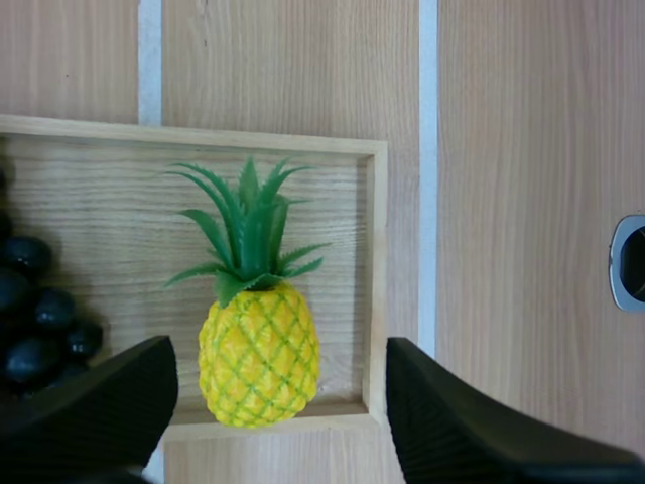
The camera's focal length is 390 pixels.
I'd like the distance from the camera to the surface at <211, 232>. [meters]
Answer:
0.173 meters
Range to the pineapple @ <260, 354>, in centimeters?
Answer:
16.6 centimeters
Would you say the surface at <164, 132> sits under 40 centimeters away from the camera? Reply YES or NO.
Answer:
YES
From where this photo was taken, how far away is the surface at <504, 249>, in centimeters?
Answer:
25.7 centimeters
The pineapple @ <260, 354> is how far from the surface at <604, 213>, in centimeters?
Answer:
25.4 centimeters
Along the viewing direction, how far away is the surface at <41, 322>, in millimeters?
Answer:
175 millimeters
